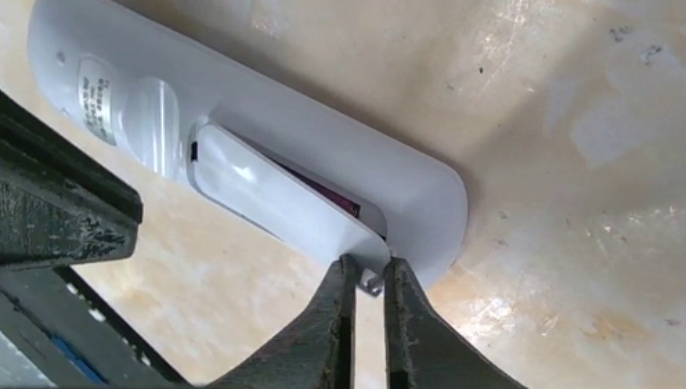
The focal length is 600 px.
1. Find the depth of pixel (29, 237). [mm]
about 138 mm
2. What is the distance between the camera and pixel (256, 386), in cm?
about 7.5 cm
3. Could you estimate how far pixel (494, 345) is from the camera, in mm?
about 176 mm
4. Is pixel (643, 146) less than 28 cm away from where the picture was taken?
yes
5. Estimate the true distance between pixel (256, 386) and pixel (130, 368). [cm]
about 28.2 cm
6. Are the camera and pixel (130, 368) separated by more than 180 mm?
yes
